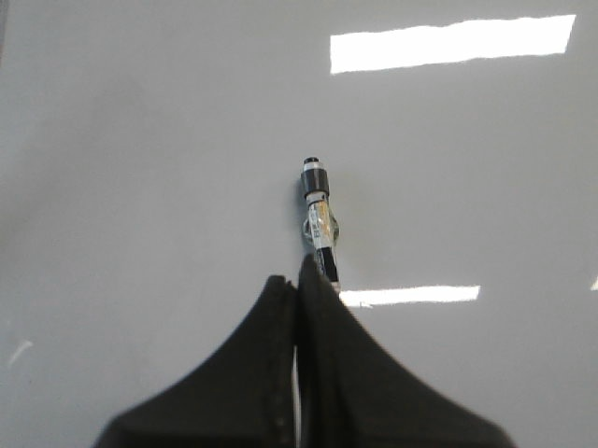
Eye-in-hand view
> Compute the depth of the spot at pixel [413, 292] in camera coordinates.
I'd say 15.0 inches.
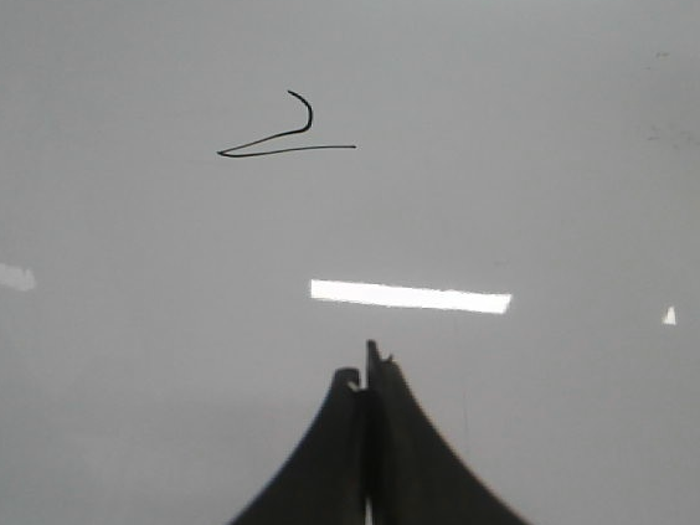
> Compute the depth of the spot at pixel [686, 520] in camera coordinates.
I'd say 14.1 inches.
